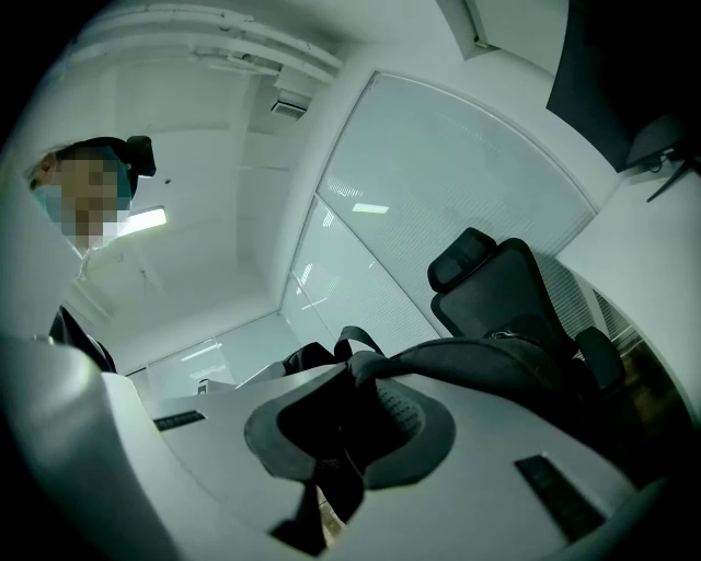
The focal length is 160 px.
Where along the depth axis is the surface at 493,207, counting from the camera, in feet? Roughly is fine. 2 feet, roughly.
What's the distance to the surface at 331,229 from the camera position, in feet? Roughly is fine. It's about 5 feet away.
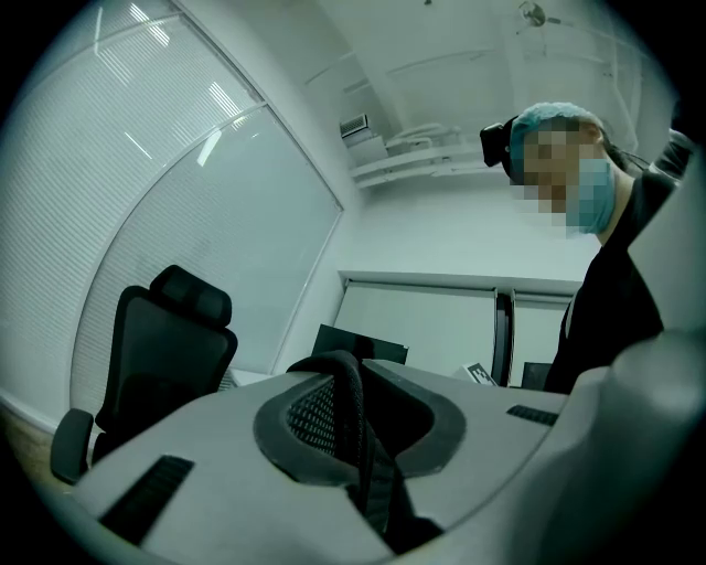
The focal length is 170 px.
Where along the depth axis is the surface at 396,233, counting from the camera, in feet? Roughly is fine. 5 feet, roughly.
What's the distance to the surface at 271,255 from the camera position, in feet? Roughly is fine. It's about 4 feet away.
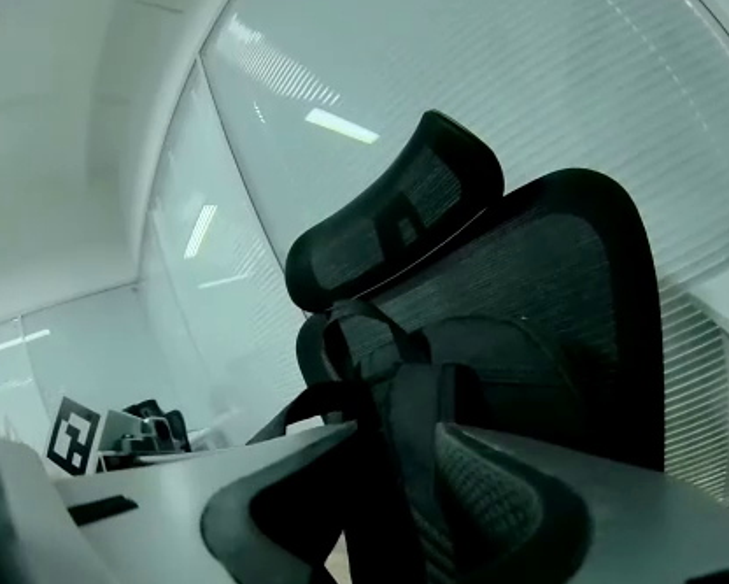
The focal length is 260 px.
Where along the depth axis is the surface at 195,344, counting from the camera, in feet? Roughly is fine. 5 feet, roughly.
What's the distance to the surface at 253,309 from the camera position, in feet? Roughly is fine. It's about 3 feet away.
